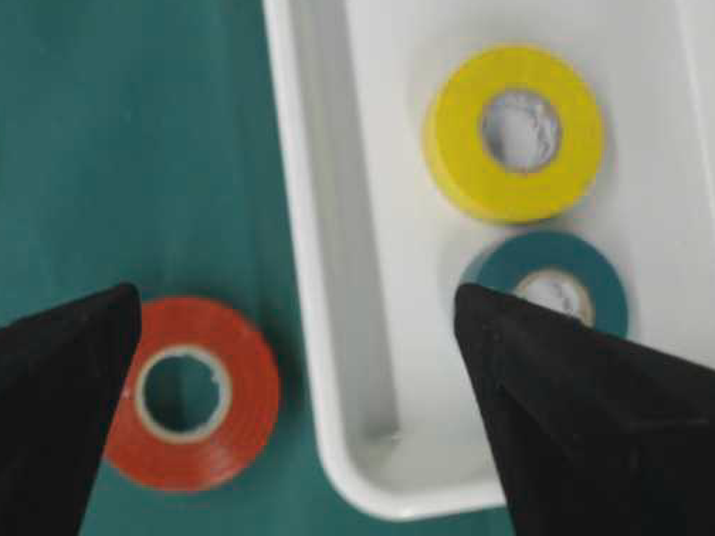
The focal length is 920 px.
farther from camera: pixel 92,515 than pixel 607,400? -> yes
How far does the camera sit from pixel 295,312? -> 37.6 centimeters, roughly.
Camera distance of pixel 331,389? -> It's 33.4 centimeters away.
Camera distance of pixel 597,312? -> Looks like 38.3 centimeters.
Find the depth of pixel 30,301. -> I'd estimate 35.4 centimeters.
